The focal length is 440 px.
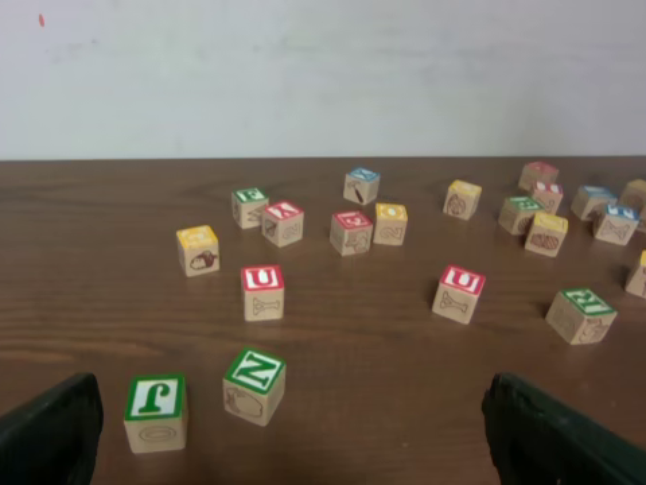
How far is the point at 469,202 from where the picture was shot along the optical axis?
489mm

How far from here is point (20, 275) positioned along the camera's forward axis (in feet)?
1.169

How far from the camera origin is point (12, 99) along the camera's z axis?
0.503 metres

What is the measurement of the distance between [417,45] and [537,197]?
242 millimetres

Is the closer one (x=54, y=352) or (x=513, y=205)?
(x=54, y=352)

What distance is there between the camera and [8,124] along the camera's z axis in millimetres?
517

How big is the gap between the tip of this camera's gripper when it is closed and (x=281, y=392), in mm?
193

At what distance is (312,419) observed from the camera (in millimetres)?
270

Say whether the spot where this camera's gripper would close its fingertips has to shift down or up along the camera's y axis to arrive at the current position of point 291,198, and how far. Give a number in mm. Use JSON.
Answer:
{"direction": "up", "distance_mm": 85}

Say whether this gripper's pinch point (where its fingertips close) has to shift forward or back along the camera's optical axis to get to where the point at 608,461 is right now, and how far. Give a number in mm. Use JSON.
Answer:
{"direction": "back", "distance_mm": 32}

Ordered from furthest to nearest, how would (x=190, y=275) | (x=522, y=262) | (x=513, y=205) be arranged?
(x=513, y=205), (x=522, y=262), (x=190, y=275)

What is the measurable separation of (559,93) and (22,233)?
705 mm

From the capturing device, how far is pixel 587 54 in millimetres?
621

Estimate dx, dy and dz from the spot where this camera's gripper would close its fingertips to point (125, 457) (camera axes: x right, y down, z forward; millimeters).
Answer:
(-103, 87, 142)

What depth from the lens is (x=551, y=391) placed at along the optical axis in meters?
0.307

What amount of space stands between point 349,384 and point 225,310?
4.49 inches

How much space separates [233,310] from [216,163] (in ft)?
0.955

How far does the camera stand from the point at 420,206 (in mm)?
519

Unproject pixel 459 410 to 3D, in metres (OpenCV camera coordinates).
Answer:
(0.087, 0.108, 0.287)

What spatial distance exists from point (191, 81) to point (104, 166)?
0.158m

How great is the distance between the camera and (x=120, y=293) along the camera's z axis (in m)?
0.350

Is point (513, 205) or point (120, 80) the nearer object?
point (513, 205)

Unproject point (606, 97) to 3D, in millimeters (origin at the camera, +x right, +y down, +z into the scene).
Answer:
(410, -210, 663)

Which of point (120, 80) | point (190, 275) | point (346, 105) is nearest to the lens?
point (190, 275)

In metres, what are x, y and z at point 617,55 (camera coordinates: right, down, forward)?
(0.404, -0.257, 0.631)

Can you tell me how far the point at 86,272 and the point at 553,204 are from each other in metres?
0.493
